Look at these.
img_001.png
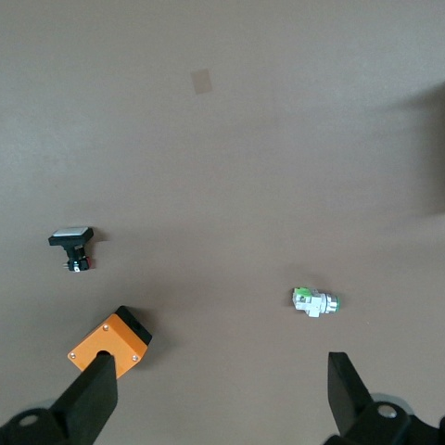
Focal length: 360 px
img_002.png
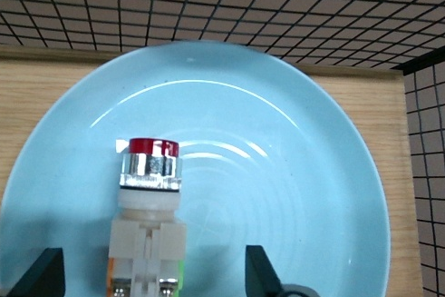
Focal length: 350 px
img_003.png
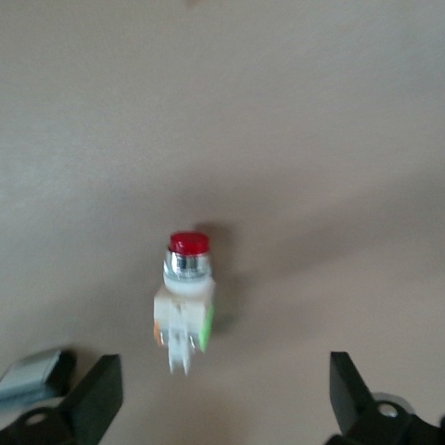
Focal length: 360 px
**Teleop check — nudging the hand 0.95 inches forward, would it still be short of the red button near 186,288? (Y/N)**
Y

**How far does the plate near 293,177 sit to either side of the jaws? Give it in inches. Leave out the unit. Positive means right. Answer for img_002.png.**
+2.9

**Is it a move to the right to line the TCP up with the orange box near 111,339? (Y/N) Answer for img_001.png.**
N

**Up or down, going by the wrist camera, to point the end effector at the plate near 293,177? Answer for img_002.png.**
up

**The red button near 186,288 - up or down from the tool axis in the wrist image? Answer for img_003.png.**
up

